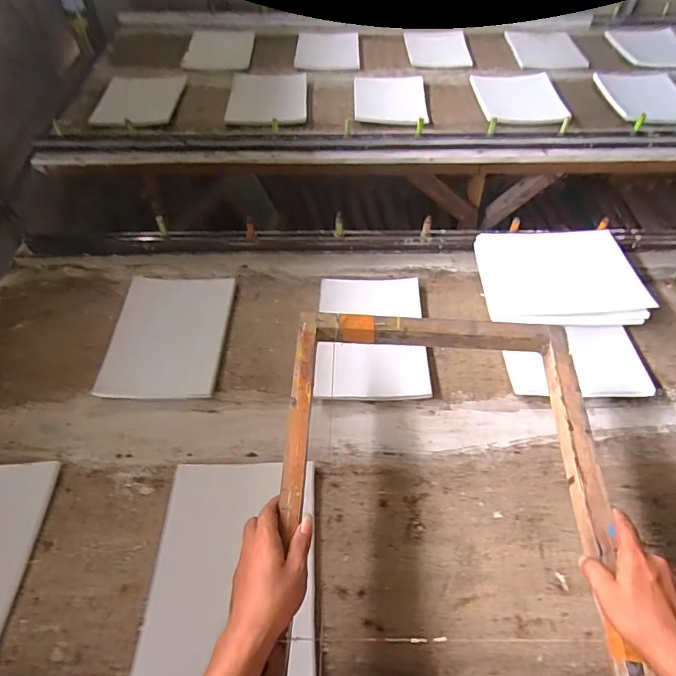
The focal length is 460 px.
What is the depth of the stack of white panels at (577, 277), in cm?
91.5
